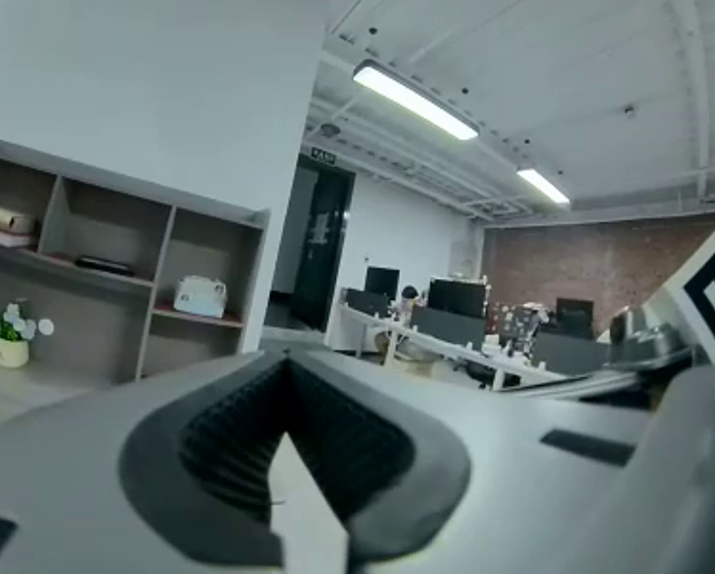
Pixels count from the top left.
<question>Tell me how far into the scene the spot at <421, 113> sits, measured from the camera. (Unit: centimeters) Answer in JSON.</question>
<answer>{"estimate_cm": 197.6}</answer>
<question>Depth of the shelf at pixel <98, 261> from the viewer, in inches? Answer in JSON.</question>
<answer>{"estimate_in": 20.6}</answer>
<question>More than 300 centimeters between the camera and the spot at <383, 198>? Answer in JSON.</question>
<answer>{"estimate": true}</answer>
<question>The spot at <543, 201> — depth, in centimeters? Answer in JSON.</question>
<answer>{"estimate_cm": 483.2}</answer>
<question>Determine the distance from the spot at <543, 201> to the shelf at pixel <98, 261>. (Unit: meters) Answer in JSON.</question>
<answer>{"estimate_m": 6.020}</answer>
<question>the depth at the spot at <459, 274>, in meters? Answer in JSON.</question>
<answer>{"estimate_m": 5.801}</answer>
